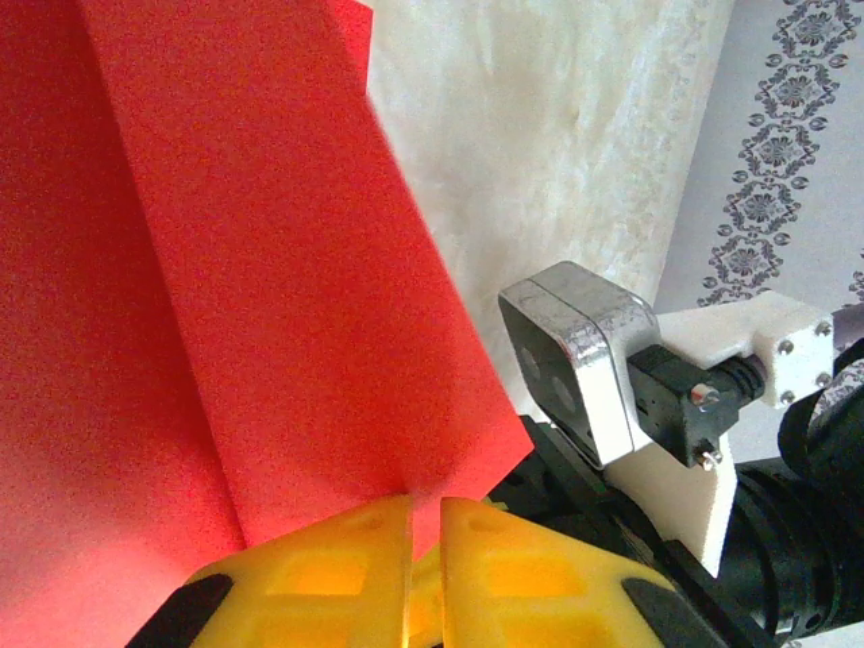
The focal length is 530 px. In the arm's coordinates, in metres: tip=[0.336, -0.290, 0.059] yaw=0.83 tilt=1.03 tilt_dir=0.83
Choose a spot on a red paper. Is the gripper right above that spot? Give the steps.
Red paper: at (348, 388)
Spot straight below the gripper: (257, 443)
Gap right in the picture ≈ -0.002 m
Gap up in the picture ≈ 0.025 m
Picture right, in the arm's axes = (cos(yaw), sin(yaw)) = (cos(0.83), sin(0.83)) = (0.675, 0.738)
Picture up, in the arm's axes = (-sin(yaw), cos(yaw)) = (-0.738, 0.675)
Move = gap right × picture right + gap up × picture up = -0.002 × (0.675, 0.738) + 0.025 × (-0.738, 0.675) = (-0.020, 0.015) m
Target = tip + move = (0.336, -0.290) + (-0.020, 0.015) = (0.316, -0.275) m
Length of the move = √((-0.020)² + 0.015²) = 0.025 m
Lined up (within 0.02 m)? 0.025 ≥ 0.02, so no
